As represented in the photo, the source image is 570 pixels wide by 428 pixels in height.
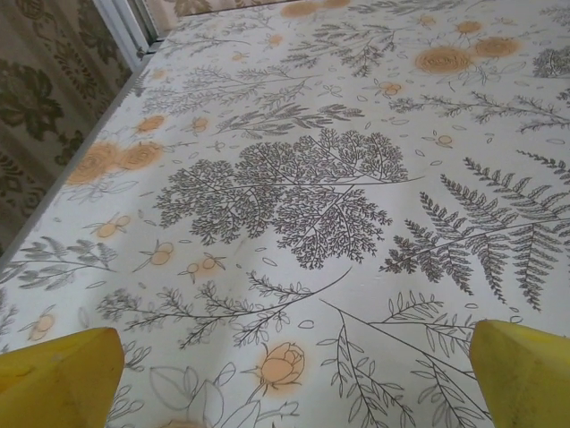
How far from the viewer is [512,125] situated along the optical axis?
0.210m

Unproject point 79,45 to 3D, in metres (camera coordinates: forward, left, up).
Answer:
(0.375, 0.222, 0.182)

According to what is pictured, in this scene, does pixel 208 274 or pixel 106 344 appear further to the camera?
pixel 208 274

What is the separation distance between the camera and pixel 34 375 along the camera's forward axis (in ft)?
0.225

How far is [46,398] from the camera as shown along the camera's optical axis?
68 mm

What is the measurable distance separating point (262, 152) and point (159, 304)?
11.7 centimetres

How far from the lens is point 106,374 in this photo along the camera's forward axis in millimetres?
88

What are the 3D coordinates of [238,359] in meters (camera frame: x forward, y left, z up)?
(0.152, 0.020, -0.064)

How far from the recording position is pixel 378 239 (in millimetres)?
178

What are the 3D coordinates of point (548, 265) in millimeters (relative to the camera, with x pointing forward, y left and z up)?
(153, -118, -23)

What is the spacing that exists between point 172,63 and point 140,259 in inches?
9.26

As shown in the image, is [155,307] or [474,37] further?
[474,37]

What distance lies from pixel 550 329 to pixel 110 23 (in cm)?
50.1

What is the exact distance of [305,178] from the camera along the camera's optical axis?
0.214 meters

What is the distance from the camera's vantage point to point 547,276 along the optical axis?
0.150 metres

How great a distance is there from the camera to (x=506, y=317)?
0.143 meters

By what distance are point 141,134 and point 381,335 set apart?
232 mm

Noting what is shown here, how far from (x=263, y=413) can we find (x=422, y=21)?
334mm

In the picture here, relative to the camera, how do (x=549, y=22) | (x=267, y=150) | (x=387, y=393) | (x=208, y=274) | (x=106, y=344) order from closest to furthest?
(x=106, y=344)
(x=387, y=393)
(x=208, y=274)
(x=267, y=150)
(x=549, y=22)

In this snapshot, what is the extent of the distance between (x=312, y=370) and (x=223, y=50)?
31.1cm

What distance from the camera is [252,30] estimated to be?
14.28 inches

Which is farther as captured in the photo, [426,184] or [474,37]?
[474,37]

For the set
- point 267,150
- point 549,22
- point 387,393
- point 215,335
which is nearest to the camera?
point 387,393
